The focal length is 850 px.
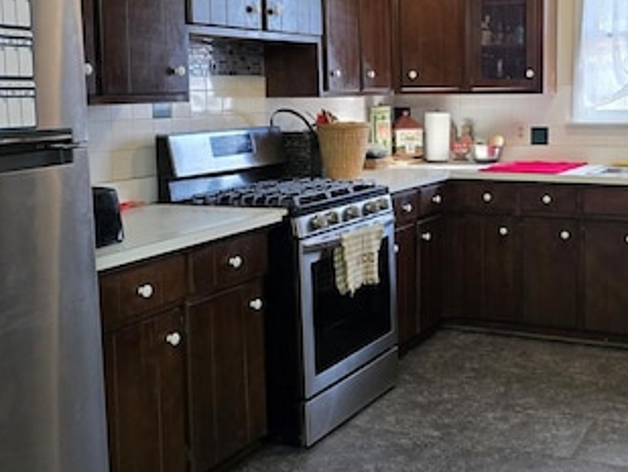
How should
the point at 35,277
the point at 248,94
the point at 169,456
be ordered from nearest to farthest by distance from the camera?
the point at 35,277
the point at 169,456
the point at 248,94

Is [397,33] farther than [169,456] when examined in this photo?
Yes

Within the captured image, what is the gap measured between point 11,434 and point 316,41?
2540mm

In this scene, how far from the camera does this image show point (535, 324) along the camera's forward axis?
454 centimetres

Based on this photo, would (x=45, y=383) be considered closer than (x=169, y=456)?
Yes

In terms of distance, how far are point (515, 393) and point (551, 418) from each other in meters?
0.32

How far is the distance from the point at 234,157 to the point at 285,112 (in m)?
0.53

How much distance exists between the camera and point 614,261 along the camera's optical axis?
4236mm

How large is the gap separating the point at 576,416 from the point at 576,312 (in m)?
1.00

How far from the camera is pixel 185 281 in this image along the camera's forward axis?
2876mm

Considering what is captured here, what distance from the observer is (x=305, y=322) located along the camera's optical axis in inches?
130

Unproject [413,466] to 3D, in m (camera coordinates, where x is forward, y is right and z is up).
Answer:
(3.16, 0.37, -0.84)

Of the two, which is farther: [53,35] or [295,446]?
[295,446]

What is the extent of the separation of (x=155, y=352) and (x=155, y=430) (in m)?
0.24

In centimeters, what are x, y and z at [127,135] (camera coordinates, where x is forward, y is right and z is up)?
(353, -73, 41)

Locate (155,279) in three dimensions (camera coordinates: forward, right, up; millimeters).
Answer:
(2741, -477, -130)

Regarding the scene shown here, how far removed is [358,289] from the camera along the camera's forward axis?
3.66m

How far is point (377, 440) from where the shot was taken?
11.2 ft

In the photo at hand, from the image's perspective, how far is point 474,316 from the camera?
471cm

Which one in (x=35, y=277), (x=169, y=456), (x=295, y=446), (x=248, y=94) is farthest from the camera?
(x=248, y=94)

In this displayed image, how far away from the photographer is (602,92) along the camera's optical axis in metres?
4.85

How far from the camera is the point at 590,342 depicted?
441 cm

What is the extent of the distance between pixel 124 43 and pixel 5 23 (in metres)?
1.05
